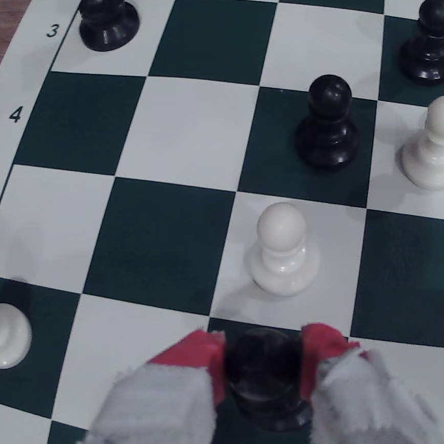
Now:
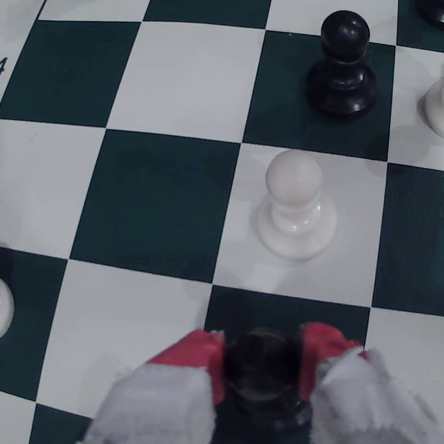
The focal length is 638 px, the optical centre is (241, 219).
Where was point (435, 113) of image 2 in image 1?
[410, 164]
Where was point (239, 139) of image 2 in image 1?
[234, 188]
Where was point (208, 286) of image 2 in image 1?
[205, 318]
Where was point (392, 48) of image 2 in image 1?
[374, 103]
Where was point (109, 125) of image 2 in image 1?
[118, 173]
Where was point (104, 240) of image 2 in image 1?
[113, 277]
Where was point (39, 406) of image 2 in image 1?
[54, 423]
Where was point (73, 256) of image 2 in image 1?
[85, 290]
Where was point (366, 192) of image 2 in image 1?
[347, 236]
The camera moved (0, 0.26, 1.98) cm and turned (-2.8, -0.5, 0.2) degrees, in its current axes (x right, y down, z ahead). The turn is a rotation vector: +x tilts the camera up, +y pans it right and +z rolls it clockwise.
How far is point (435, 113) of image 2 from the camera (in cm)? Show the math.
In image 1: (410, 164)
Lens distortion: too large to triangulate
Estimated depth ≈ 15.2 cm
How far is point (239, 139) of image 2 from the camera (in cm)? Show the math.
In image 1: (234, 188)
Lens distortion: small
With the camera's turn undone = (234, 188) rotated by (2.8, 0.5, -0.2) degrees = (239, 157)
Disparity in y = 157 − 139 = 18 px
Pixels from centre = 157 − 219 = -62 px
Depth = (focal length × move down − pixels from centre × move ahead) ÷ disparity = (638 × 0.26 − (-62) × 1.98) ÷ 18 = (165.88 − (-122.76)) ÷ 18 = 288.64 ÷ 18 = 16.0 cm
